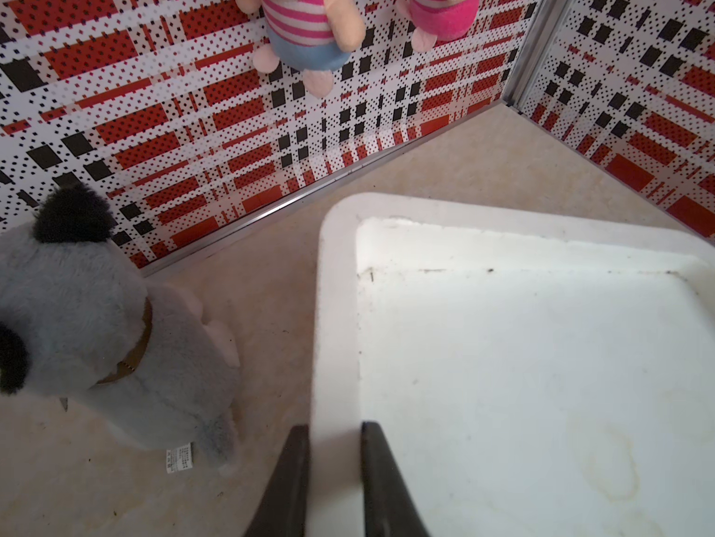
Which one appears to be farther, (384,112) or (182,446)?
(384,112)

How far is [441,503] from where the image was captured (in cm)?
10.9

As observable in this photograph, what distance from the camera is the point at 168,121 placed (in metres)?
0.341

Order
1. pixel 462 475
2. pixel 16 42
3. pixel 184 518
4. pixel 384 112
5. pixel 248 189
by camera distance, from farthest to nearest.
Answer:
1. pixel 384 112
2. pixel 248 189
3. pixel 184 518
4. pixel 16 42
5. pixel 462 475

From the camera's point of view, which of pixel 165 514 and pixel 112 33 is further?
pixel 165 514

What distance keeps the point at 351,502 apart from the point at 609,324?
0.152m

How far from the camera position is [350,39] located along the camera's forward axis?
252 mm

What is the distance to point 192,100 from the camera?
1.120 feet

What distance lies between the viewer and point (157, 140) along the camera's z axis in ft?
1.141

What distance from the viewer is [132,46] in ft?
0.898

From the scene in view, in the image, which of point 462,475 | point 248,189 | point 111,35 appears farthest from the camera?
point 248,189

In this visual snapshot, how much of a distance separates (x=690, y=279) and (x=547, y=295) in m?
0.083

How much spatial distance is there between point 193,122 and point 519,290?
383mm

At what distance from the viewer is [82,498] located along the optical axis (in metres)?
0.296

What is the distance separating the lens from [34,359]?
0.175 metres

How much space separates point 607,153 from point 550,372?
26.35 inches

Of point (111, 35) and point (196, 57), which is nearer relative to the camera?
point (111, 35)

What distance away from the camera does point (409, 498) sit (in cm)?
6.4

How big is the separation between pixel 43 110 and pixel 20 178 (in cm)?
7.5

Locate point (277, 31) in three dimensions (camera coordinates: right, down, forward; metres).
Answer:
(-0.073, -0.200, 0.275)

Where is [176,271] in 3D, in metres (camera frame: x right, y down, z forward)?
(-0.258, 0.004, 0.428)

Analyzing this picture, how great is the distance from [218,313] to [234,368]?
3.76 inches

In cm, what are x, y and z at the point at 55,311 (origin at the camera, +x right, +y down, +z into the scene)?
(-18.7, 2.5, 18.1)
